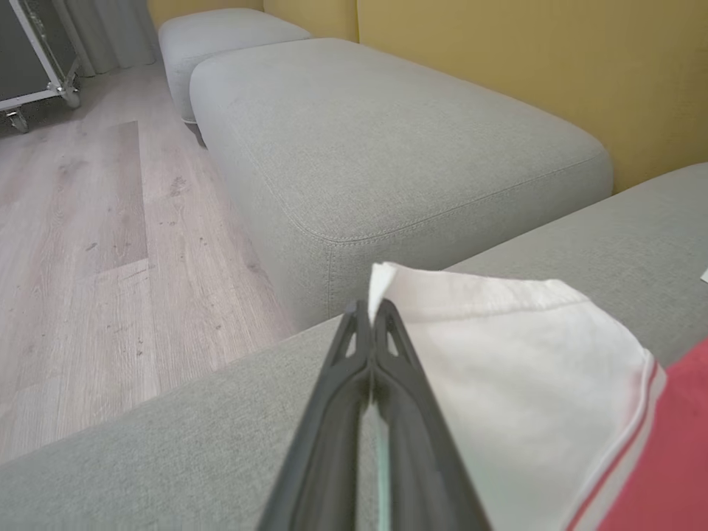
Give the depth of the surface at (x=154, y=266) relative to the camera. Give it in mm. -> 951 mm
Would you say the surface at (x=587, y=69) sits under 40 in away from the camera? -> Yes
